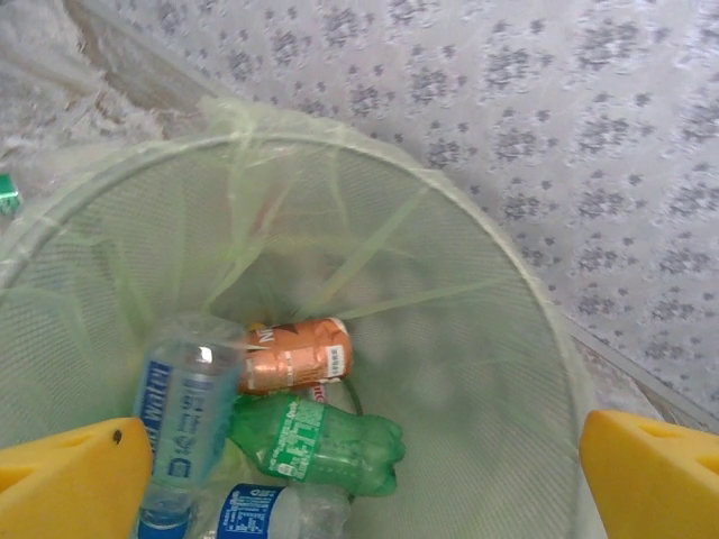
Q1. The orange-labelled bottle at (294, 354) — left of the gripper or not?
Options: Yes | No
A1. Yes

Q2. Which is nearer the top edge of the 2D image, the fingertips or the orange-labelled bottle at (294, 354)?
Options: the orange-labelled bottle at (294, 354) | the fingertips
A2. the orange-labelled bottle at (294, 354)

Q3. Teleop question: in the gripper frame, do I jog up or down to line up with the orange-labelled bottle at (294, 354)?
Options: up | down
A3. down

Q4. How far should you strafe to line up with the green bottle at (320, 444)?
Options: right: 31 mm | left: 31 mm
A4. left: 31 mm

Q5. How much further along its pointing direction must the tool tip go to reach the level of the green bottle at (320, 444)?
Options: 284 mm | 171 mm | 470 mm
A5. 171 mm

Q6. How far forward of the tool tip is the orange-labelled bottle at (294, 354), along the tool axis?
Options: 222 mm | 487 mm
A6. 222 mm

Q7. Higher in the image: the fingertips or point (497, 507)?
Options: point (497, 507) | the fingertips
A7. the fingertips

